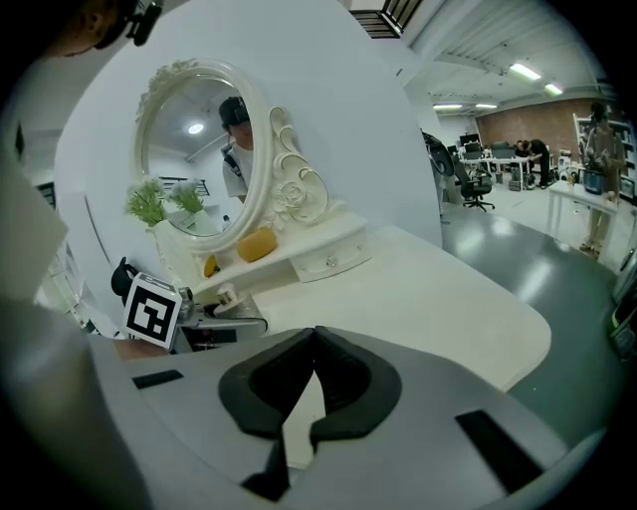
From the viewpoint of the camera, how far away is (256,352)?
6.9 cm

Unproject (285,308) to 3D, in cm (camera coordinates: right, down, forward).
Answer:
(-6.7, 11.3, 29.1)

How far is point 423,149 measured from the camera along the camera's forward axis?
361 mm

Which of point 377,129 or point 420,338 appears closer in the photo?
point 420,338

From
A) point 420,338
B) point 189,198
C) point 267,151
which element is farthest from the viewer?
point 189,198

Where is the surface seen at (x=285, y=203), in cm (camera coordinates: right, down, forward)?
(-8.5, -12.6, 37.2)

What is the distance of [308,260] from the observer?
31.1 cm

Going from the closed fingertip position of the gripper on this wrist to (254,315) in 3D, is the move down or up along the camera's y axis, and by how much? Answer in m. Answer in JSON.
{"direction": "down", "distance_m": 0.046}

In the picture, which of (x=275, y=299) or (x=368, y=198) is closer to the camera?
(x=275, y=299)

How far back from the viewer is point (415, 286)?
0.21 meters

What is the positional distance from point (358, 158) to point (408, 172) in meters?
0.17

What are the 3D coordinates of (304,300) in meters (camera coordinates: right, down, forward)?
(-0.028, 0.096, 0.293)

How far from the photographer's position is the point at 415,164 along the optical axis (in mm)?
379

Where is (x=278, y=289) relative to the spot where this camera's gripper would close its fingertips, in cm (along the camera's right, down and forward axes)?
(-9.4, 4.0, 26.0)

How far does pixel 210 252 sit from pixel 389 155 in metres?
0.60

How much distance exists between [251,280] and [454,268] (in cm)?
49.0

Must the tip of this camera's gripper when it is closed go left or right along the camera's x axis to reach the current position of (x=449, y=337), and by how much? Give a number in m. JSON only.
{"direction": "right", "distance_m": 0.152}

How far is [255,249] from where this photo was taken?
1.066ft

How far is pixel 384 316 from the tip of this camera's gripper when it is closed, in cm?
13.3

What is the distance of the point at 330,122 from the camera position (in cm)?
33.0

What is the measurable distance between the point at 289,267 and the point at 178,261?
0.33 meters

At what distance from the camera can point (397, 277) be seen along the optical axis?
9.61 inches

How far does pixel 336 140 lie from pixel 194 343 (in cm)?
51.5

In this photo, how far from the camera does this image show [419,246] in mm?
291

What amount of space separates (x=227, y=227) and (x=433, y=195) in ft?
2.16

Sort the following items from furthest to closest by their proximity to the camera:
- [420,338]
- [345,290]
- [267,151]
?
[267,151], [345,290], [420,338]
